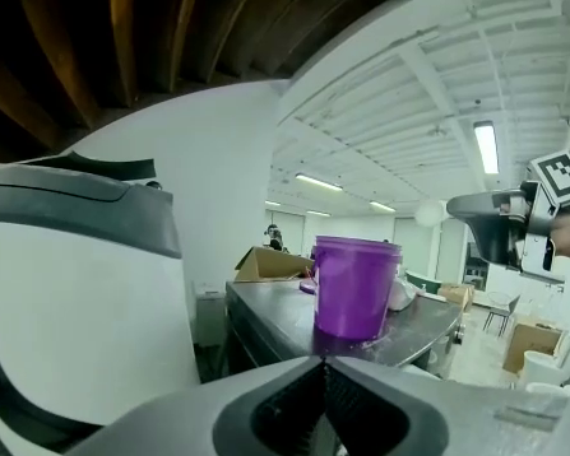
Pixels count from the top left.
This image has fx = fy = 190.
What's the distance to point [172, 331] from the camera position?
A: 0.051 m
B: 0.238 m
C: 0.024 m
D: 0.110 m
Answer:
B: 0.238 m
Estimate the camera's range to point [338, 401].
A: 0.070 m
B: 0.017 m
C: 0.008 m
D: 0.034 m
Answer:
A: 0.070 m
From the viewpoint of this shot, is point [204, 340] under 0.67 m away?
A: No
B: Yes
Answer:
A: No
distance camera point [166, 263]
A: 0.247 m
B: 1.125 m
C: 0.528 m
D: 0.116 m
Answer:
A: 0.247 m
